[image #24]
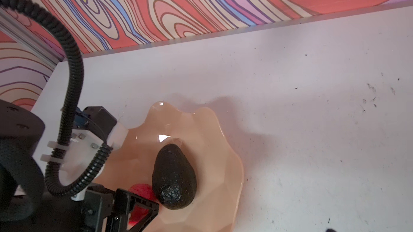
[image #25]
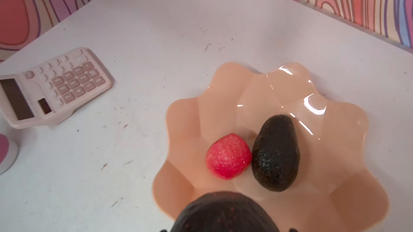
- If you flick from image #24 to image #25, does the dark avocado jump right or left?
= right
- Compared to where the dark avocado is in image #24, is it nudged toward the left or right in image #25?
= right
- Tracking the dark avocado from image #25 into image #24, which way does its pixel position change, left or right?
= left
